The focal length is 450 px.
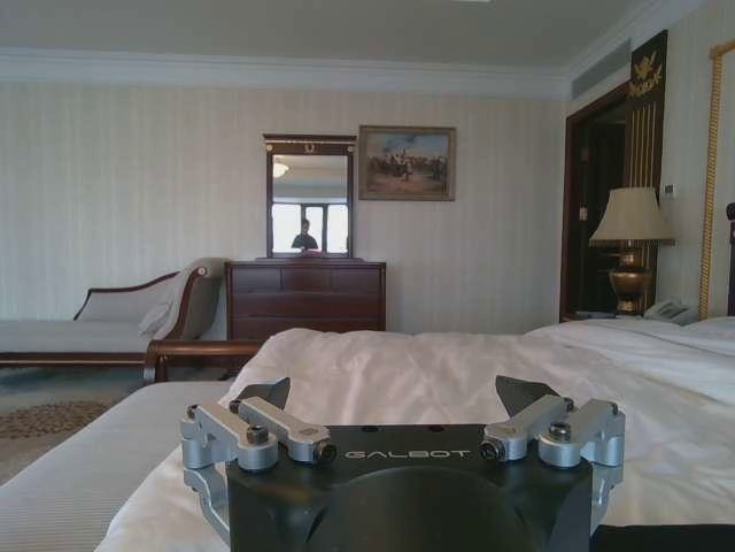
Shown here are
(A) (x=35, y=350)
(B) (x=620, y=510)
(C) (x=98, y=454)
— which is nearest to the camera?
(B) (x=620, y=510)

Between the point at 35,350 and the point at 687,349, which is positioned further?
the point at 35,350

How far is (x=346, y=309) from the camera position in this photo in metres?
3.323

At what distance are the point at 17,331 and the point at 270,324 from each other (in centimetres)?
169.4

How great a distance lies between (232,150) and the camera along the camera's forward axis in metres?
3.682

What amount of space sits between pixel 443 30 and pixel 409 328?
2.281m

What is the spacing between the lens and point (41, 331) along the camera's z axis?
310.1 centimetres

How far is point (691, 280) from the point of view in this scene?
95.97 inches

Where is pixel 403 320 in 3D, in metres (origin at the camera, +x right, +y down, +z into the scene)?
(0.289, 0.325, 3.866)

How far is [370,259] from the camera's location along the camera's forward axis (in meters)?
3.817

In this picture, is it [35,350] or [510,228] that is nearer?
[35,350]

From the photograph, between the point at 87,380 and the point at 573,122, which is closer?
the point at 87,380

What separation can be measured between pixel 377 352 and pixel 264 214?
2610 mm

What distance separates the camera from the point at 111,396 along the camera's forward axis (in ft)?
9.469

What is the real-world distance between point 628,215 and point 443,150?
1699 mm

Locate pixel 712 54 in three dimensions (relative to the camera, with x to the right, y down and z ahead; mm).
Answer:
(1759, -1166, 2309)

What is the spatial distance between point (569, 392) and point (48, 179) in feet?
13.464

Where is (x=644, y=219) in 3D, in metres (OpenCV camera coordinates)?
(1.508, -0.345, 2.465)

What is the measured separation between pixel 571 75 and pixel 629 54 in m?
0.777

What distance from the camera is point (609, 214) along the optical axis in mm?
2597

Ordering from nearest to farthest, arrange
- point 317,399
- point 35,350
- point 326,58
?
point 317,399 < point 35,350 < point 326,58

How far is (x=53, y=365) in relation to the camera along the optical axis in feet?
9.708

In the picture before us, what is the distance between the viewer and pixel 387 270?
150.76 inches
